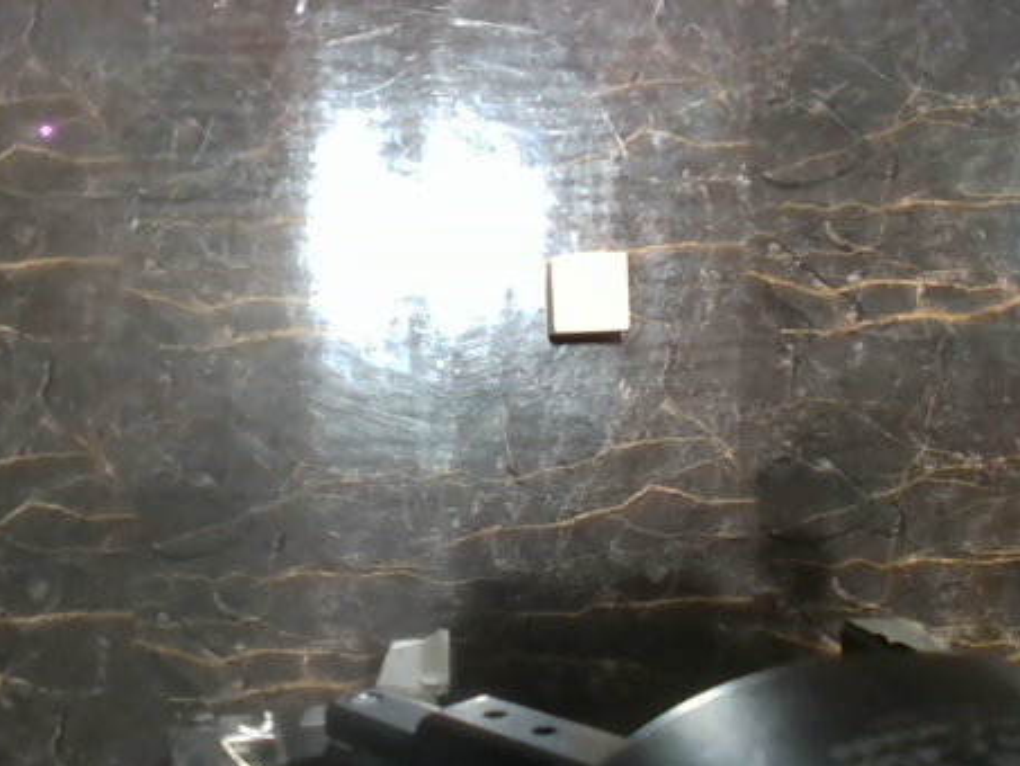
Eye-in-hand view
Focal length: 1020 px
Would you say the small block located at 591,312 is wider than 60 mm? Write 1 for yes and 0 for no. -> 0
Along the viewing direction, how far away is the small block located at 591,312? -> Estimated at 39.5 cm.
